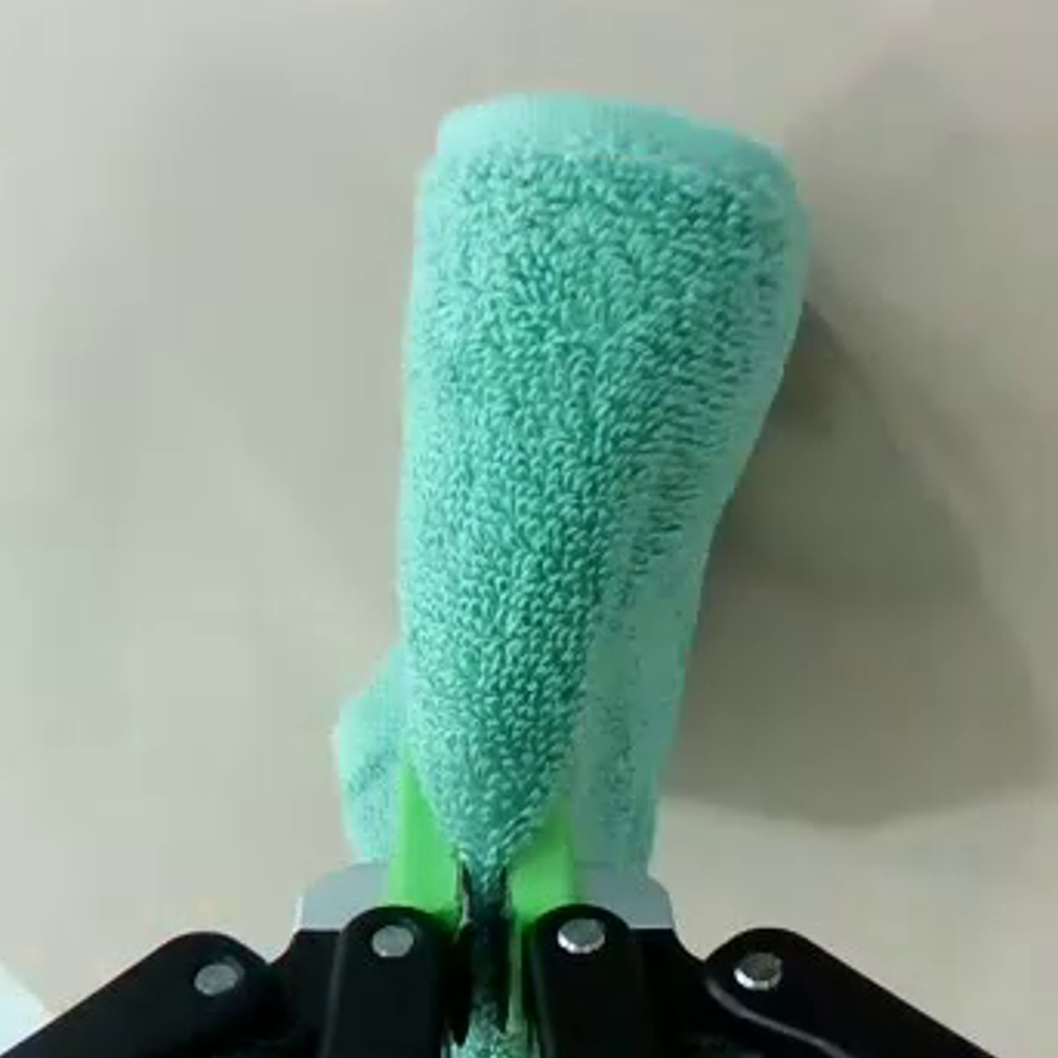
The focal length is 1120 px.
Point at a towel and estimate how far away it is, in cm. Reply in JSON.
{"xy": [606, 251], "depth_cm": 12.6}
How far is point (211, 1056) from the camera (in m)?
0.09
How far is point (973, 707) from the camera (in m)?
0.24
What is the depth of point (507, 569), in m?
0.13
